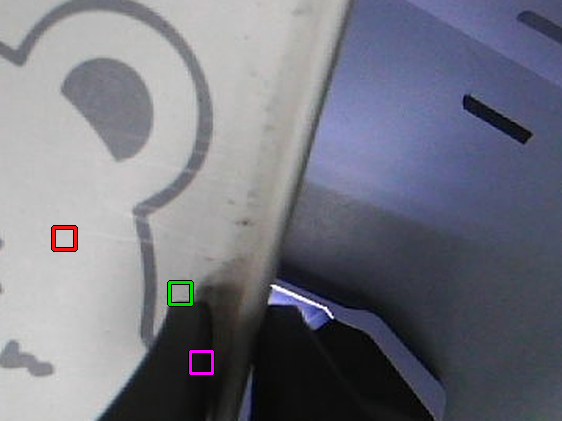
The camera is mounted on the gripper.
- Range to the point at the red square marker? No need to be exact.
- Roughly 129 mm
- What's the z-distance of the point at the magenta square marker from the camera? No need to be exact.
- Roughly 97 mm
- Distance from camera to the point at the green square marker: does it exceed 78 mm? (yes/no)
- Yes
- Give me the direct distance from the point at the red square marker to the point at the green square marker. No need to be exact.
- Roughly 22 mm
